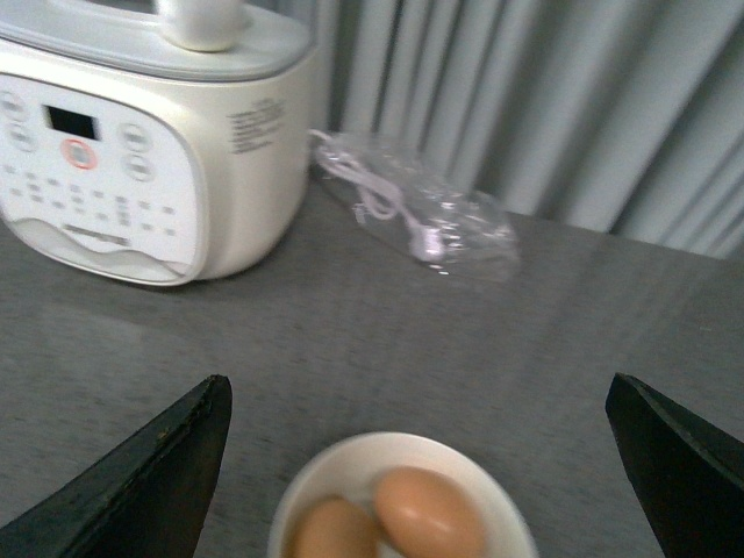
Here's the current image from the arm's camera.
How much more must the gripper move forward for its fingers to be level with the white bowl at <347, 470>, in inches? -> approximately 3.1 inches
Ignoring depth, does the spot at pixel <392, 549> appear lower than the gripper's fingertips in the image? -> yep
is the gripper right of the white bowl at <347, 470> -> yep
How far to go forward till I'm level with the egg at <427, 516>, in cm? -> approximately 6.0 centimeters
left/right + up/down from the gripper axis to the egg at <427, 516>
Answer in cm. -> right: 1.8 centimeters, down: 13.8 centimeters
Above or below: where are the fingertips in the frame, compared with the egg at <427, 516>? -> above
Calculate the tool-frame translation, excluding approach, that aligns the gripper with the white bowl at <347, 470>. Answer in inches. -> left: 0.8 inches, down: 5.0 inches
